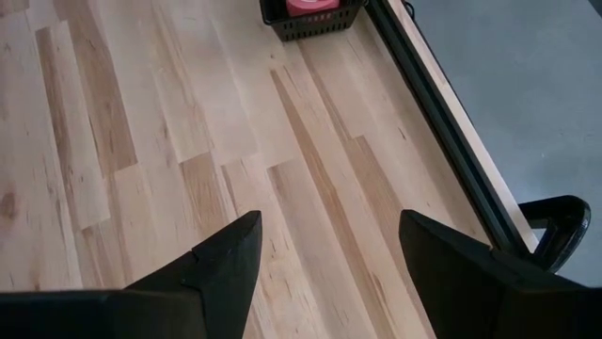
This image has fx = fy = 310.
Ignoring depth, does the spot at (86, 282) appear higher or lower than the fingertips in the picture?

lower

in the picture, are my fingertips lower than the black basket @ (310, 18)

yes

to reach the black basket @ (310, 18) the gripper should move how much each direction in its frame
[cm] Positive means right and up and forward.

(-0.6, +9.4, +27.1)

